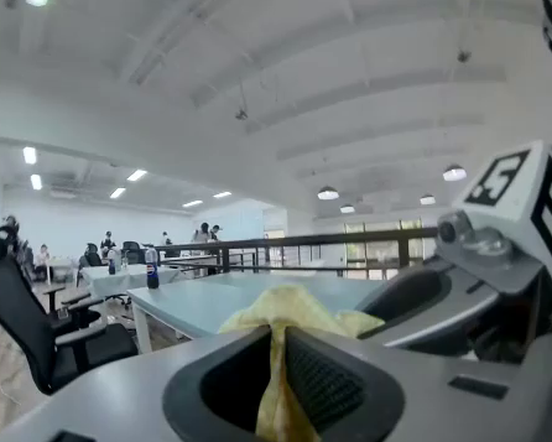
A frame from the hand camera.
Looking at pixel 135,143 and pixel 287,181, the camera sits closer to pixel 135,143.
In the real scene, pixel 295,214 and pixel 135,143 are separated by 4.52 m, point to point.
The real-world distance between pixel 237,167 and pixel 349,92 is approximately 2.86 m.
